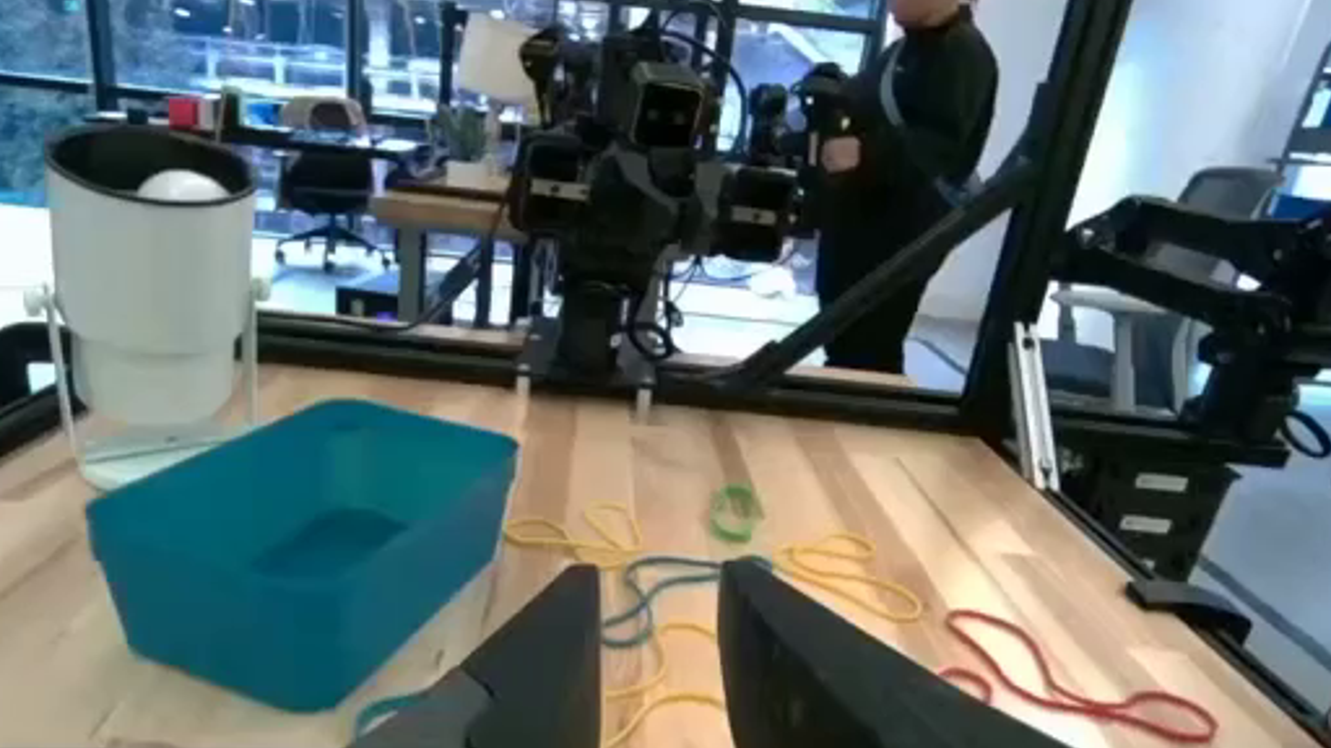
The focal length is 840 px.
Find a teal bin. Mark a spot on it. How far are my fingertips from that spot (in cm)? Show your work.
Where the fingertips would meet: at (669, 603), depth ≈ 11.0 cm
Teal bin: at (287, 551), depth ≈ 45.7 cm
Forward = object depth − fingertip depth = 45.7 − 11.0 = 34.7 cm
Right of the fingertips ≈ -17.5 cm
Down from the fingertips ≈ 3.3 cm
Distance = √(forward² + right² + down²) = √(34.7² + (-17.5)² + 3.3²) = 39.0 cm
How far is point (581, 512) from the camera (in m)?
0.543
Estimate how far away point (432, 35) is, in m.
3.630
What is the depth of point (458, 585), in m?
0.435
